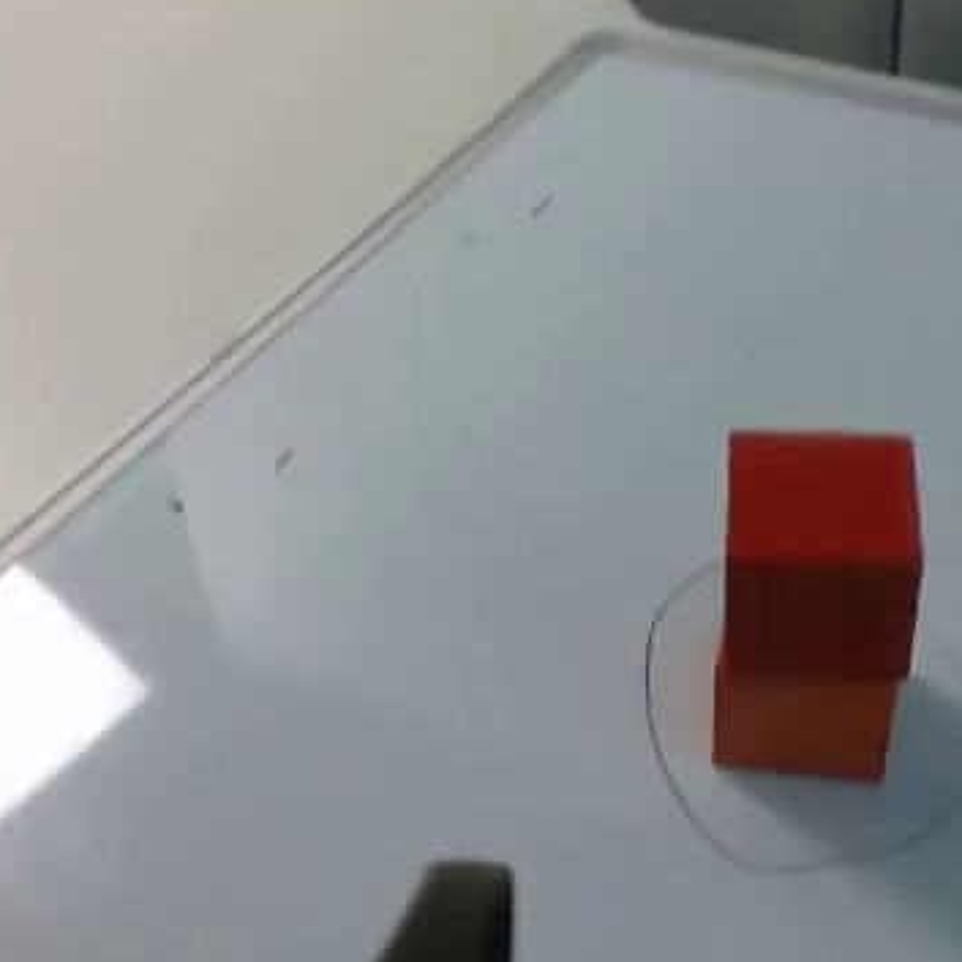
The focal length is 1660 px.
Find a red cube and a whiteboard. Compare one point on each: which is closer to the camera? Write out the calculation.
Red cube: pixel (827, 560), depth ≈ 41.5 cm
Whiteboard: pixel (371, 619), depth ≈ 54.5 cm
Compare the depths: 41.5 < 54.5
Closer: red cube
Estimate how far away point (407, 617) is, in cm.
54.5
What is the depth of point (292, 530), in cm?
58.0
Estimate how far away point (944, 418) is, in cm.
59.9
